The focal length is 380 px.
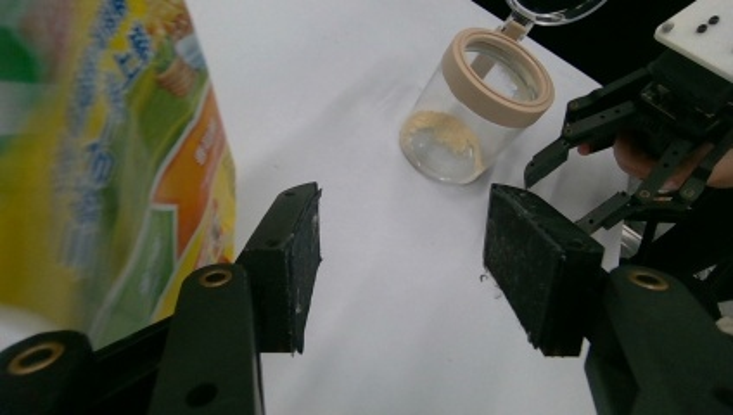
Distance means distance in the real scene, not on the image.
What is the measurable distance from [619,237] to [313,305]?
294mm

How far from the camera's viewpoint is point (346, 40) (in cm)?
36.0

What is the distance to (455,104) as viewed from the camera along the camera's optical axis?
0.25m

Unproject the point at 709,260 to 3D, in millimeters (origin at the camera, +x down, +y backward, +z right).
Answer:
(68, -482, 444)

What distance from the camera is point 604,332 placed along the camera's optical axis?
67 mm

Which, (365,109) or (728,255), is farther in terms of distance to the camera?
(728,255)

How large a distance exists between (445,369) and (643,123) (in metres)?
0.22

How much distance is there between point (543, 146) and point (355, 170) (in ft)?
0.70

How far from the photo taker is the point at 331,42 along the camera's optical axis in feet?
1.15

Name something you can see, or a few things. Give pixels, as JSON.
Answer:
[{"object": "pouch", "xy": [104, 156]}]

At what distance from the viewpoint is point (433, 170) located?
0.997 feet

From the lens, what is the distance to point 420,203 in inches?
11.52

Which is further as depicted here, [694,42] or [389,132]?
[389,132]

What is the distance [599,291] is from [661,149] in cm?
28.2

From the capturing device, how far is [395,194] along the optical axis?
28.8cm

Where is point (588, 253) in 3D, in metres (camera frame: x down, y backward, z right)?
(0.008, -0.069, 0.041)

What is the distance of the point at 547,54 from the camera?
0.47 m

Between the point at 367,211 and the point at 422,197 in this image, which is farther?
the point at 422,197
